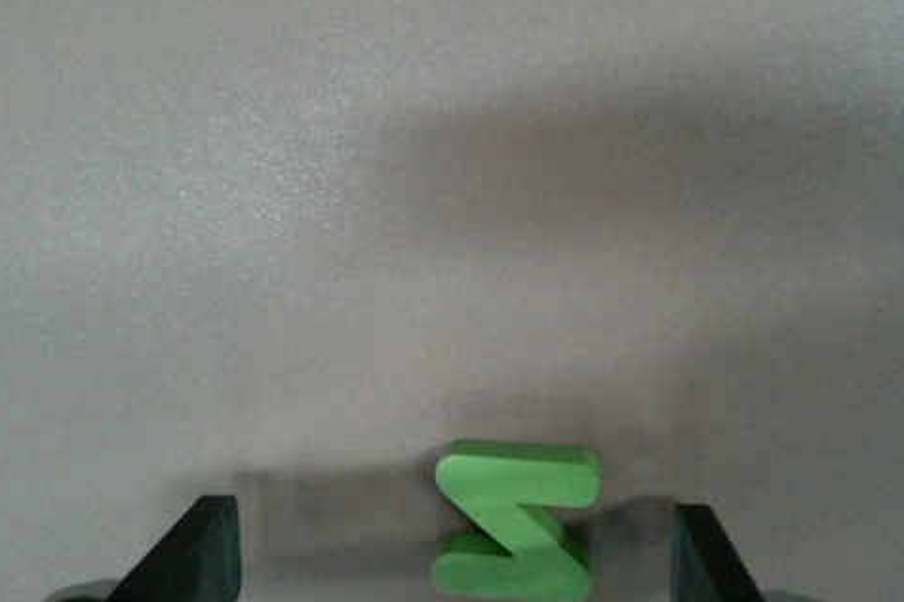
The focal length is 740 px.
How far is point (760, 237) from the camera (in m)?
0.141
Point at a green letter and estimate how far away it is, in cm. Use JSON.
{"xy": [524, 557], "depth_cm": 14.8}
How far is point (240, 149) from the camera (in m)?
0.144
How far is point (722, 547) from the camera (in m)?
0.131
